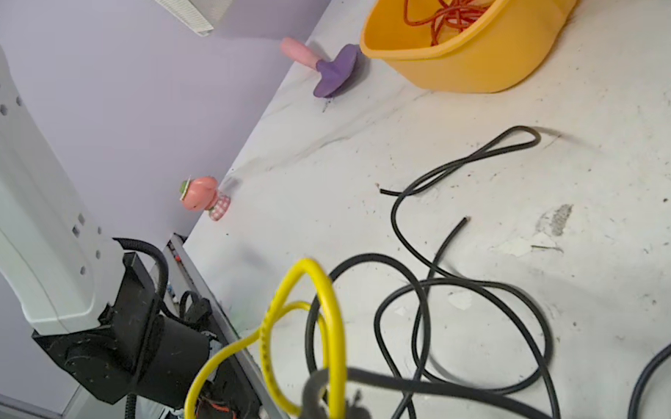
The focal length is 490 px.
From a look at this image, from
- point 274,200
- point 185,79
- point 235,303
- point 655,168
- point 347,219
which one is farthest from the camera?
point 185,79

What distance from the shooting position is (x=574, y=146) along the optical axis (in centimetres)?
28.4

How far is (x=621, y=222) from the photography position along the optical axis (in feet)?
0.80

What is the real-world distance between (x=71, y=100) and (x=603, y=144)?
622 mm

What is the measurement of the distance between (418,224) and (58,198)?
23.5 centimetres

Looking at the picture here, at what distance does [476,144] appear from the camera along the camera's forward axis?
0.34 metres

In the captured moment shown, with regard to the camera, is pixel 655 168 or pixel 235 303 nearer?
pixel 655 168

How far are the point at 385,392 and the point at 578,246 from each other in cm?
13.6

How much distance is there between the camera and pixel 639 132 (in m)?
0.26

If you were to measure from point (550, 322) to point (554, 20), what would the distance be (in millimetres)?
184

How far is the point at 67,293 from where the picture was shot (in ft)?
1.07

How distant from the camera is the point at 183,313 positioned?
21.19 inches

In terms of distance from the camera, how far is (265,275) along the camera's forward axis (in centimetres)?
48.0

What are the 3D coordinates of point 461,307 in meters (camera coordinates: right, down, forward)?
(0.073, 0.052, 0.294)

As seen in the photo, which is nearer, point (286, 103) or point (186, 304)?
point (186, 304)

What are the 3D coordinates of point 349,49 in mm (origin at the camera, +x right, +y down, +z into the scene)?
(16, -178, 568)

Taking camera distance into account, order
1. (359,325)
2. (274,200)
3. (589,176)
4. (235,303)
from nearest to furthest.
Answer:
(589,176) < (359,325) < (235,303) < (274,200)

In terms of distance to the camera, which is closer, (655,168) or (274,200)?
(655,168)

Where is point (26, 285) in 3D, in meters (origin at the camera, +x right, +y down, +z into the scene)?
(-0.197, 0.044, 0.320)

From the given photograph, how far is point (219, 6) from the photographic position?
0.57m

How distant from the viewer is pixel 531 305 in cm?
26.0

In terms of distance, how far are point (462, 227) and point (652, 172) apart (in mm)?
110

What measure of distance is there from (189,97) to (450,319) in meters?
0.54
